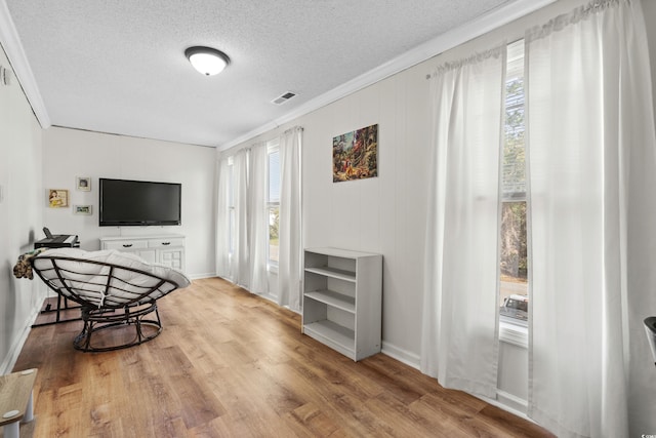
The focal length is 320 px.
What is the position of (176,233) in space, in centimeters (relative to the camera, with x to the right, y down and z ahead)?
(-271, 26, 570)

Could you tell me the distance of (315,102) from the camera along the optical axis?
11.8ft

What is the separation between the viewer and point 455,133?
220 centimetres

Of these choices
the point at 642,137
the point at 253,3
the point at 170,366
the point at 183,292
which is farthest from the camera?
the point at 183,292

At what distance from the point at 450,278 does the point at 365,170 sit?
1.30 m

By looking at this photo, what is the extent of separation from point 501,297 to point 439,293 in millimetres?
403

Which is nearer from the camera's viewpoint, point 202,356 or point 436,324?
point 436,324

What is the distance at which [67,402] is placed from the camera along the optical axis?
2.02 meters

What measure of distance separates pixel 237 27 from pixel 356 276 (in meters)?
2.06

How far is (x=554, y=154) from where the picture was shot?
1.73 m

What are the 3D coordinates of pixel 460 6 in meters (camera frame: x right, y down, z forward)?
(0.83, -1.33, 2.00)

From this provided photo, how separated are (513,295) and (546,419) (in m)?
0.67

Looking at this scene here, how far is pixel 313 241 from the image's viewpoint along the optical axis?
3707 mm

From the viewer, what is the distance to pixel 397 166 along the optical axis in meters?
2.73

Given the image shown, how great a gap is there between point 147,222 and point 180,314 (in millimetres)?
2206

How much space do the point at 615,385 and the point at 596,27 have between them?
1.74m

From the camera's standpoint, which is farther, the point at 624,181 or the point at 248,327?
the point at 248,327

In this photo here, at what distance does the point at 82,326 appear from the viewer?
11.3ft

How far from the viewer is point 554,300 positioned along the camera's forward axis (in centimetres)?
172

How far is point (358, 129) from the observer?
311 cm

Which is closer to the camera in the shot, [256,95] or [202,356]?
[202,356]

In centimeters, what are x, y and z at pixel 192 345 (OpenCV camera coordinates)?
(-126, 117, 295)

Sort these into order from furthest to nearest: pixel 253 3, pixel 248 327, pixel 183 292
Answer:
pixel 183 292, pixel 248 327, pixel 253 3
